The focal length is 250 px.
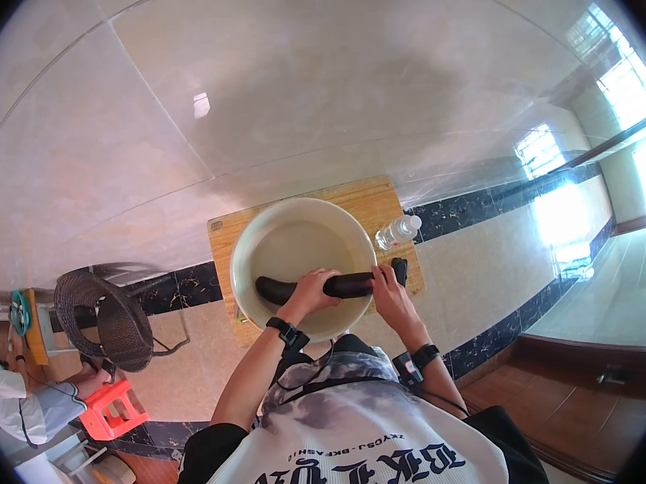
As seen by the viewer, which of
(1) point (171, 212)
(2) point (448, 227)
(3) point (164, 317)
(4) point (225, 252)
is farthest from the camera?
(2) point (448, 227)

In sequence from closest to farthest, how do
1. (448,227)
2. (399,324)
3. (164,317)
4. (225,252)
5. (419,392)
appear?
1. (419,392)
2. (399,324)
3. (225,252)
4. (164,317)
5. (448,227)

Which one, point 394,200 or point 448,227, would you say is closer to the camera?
point 394,200

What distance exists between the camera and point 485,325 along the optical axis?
160.0 centimetres

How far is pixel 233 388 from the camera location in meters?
0.355

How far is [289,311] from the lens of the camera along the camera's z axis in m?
0.488

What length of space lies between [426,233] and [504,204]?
1021 millimetres

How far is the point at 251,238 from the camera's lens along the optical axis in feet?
1.994

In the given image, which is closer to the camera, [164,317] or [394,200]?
[394,200]

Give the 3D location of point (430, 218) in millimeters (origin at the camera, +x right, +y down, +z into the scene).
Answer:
(773, -166, 1663)

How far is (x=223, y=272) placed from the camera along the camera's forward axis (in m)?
0.700

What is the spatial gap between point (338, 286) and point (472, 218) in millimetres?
1665

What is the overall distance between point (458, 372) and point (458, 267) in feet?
2.748

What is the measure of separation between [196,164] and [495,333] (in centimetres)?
225.1

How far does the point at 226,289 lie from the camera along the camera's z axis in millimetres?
694

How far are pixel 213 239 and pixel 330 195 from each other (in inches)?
15.13

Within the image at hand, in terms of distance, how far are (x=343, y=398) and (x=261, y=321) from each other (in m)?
0.294

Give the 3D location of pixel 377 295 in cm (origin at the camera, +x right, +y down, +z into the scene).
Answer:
(11.7, 11.5, 51.4)

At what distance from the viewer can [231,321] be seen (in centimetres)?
67.3

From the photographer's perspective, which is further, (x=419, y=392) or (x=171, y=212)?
(x=171, y=212)

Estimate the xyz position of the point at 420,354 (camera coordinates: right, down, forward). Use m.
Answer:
(0.192, 0.222, 0.428)

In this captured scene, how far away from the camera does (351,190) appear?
2.517ft

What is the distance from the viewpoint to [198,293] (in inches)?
55.48
